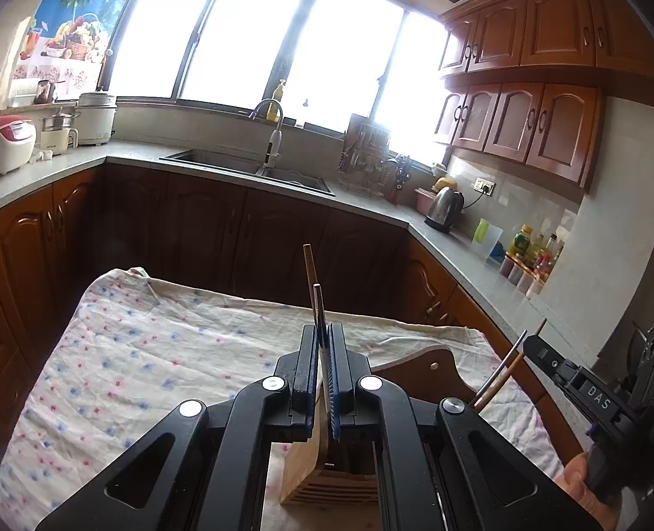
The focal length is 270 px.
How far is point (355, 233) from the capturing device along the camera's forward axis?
46.09 inches

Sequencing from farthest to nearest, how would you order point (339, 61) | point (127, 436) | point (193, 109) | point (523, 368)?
1. point (339, 61)
2. point (193, 109)
3. point (523, 368)
4. point (127, 436)

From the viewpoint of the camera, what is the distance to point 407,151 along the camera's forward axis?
1.733m

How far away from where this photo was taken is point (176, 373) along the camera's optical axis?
267mm

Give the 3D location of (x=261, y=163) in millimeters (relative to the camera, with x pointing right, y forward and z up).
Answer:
(-365, 1399, 569)

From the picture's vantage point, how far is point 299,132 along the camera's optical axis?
56.26 inches

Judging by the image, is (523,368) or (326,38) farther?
(326,38)

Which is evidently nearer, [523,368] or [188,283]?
[523,368]

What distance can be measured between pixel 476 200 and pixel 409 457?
66.11 inches

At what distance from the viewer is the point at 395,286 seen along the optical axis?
3.885 feet

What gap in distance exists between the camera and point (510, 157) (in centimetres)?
89.5

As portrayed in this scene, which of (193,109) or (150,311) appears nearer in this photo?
(150,311)

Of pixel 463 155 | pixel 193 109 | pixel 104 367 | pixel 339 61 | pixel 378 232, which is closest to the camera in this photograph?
pixel 104 367

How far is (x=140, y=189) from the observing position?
930 millimetres

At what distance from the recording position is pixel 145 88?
1246 millimetres

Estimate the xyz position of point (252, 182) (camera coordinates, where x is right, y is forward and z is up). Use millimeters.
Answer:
(-292, 1003, 329)

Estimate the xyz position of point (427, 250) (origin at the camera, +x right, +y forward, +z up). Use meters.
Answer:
(0.391, 0.996, 0.060)

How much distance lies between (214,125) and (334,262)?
1083 millimetres

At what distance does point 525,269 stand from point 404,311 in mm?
541

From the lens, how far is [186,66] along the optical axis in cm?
123.6

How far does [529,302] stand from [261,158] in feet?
4.993

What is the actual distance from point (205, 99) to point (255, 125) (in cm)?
48.7

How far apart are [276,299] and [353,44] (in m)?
1.706
